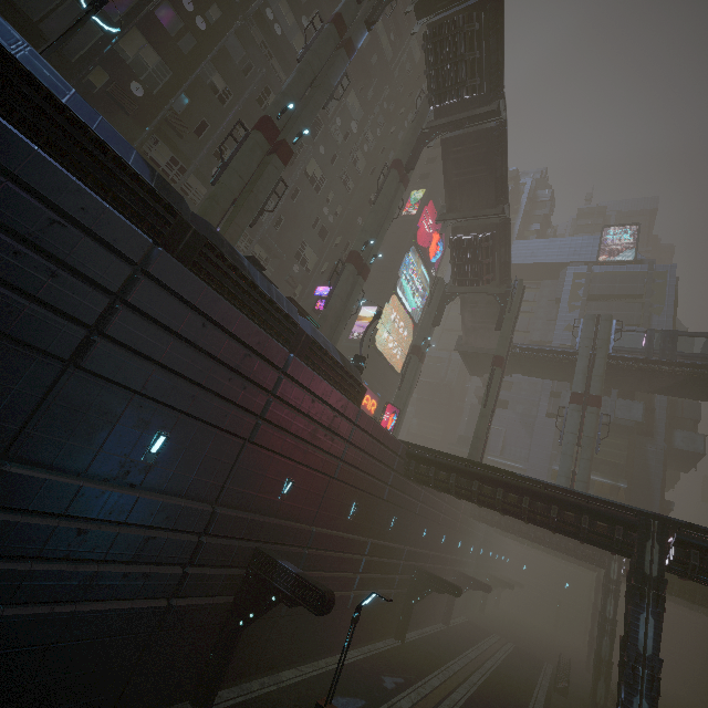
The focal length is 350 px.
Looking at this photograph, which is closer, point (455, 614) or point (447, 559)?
point (447, 559)

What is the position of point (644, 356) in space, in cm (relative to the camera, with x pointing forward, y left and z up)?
(3078, -2525, -24)

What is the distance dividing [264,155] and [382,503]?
20.5 meters

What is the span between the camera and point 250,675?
47.0 ft

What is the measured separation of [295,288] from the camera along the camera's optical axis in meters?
28.5

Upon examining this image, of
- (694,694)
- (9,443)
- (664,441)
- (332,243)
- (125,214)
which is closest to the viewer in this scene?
(9,443)

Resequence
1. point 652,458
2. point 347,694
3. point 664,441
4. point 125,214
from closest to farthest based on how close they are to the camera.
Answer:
point 125,214, point 347,694, point 652,458, point 664,441

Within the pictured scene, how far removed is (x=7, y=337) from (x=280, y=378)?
304 inches

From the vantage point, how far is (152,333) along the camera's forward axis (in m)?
9.51

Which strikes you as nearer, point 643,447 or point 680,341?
point 643,447

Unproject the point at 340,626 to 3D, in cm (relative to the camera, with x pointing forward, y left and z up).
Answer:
(1953, 76, -1505)

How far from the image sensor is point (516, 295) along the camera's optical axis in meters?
31.3

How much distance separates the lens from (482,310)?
35750 millimetres

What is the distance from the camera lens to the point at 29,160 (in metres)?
7.20

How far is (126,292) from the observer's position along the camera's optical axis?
895 cm

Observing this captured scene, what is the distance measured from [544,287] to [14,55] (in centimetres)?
6086

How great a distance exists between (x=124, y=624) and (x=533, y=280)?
6300 cm

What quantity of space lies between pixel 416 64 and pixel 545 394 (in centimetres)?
4193

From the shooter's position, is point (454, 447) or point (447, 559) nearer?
point (447, 559)

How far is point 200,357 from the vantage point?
35.2ft

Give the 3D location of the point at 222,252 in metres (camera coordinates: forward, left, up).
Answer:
(11.62, 4.30, 3.32)

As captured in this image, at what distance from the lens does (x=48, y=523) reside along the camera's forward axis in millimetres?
8148

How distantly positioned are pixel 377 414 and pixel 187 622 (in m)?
30.1
